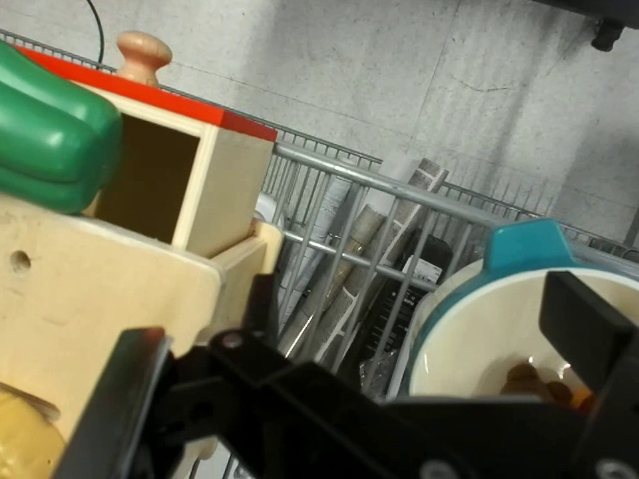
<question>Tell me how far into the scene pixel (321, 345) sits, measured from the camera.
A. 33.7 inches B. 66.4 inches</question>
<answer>A. 33.7 inches</answer>
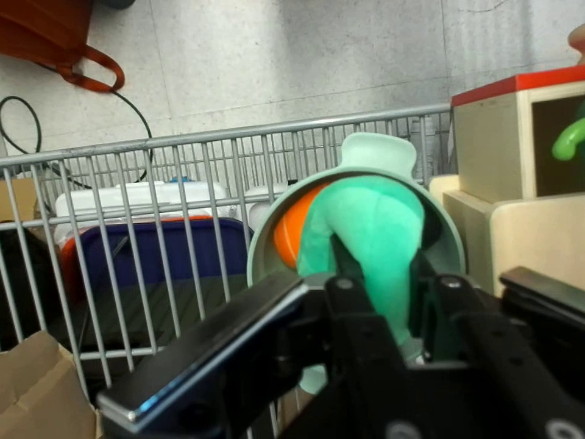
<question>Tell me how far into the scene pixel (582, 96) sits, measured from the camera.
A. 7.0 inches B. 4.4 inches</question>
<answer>A. 7.0 inches</answer>
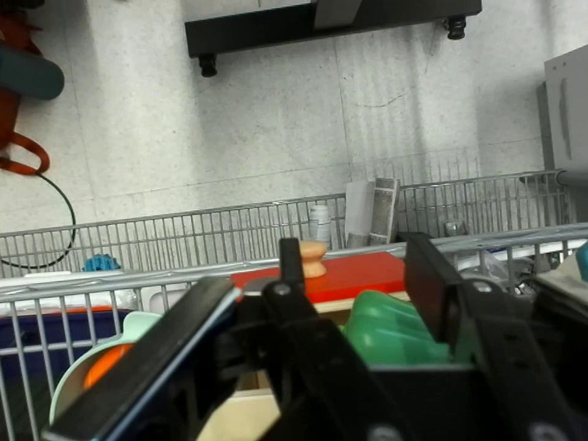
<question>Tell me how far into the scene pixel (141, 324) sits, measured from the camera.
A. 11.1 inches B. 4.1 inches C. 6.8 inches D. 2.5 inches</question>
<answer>A. 11.1 inches</answer>
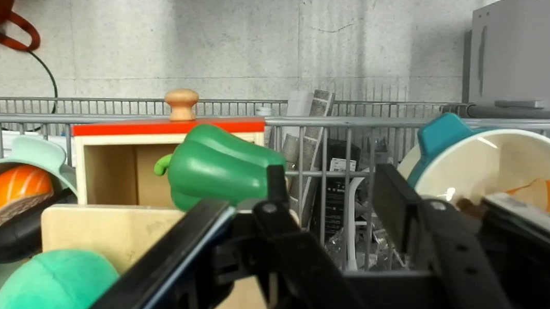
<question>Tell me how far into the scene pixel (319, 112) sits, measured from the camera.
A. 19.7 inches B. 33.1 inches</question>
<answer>B. 33.1 inches</answer>
